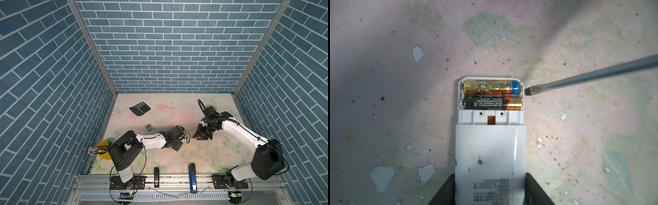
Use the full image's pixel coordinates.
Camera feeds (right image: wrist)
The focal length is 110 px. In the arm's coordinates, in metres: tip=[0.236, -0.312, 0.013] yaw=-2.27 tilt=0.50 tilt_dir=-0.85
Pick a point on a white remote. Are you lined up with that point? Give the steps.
White remote: at (490, 150)
Spot straight below the gripper: (488, 178)
Offset right in the picture ≈ 0.000 m
Offset up in the picture ≈ 0.023 m
Picture right, in the arm's axes = (cos(yaw), sin(yaw)) = (cos(-2.27), sin(-2.27)) = (-0.644, -0.765)
Picture up, in the arm's axes = (-sin(yaw), cos(yaw)) = (0.765, -0.644)
Move = offset right · picture right + offset up · picture up = 0.000 · (-0.644, -0.765) + 0.023 · (0.765, -0.644) = (0.018, -0.015) m
Target = tip + move = (0.236, -0.312) + (0.018, -0.015) = (0.254, -0.327) m
Distance to move = √(0.018² + (-0.015)²) = 0.023 m
Lined up (within 0.02 m)? 0.023 ≥ 0.02, so no
